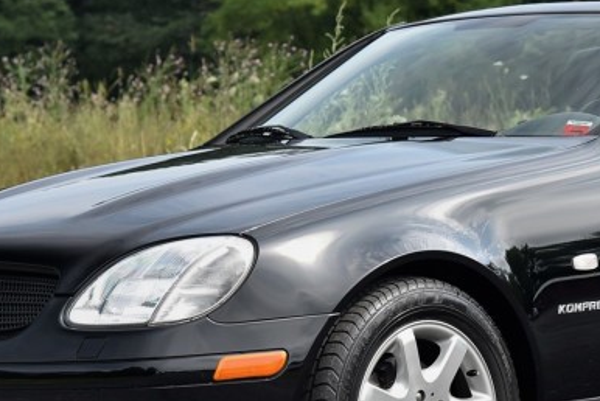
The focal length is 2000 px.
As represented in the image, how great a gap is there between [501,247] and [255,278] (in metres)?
0.75

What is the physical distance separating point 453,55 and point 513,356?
130 cm

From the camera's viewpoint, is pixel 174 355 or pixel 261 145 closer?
pixel 174 355

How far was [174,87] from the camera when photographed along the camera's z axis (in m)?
14.9

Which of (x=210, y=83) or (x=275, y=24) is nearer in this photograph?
(x=210, y=83)

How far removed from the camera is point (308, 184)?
5.37m

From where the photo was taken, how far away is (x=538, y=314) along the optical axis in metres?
5.38

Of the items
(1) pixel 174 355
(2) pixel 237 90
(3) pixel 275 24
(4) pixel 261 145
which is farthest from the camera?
(3) pixel 275 24

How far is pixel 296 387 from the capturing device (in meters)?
4.94

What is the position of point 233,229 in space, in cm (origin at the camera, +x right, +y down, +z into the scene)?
(-17, 7, 506)

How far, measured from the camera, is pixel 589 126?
5856 millimetres

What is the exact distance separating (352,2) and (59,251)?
57.0 meters

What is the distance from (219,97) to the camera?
1435 centimetres

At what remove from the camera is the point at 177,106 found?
14.5 m

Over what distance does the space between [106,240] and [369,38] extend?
220 cm

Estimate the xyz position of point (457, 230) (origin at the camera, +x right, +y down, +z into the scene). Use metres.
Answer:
(0.41, 0.08, 5.24)

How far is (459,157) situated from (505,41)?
0.87 metres

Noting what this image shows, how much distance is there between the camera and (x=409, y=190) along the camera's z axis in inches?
208

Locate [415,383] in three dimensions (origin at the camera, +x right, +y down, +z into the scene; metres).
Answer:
(0.30, 0.47, 5.13)

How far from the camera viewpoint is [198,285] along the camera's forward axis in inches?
196

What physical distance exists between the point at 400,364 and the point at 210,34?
57347mm

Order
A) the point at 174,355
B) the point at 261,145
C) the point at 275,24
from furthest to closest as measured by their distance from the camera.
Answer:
1. the point at 275,24
2. the point at 261,145
3. the point at 174,355
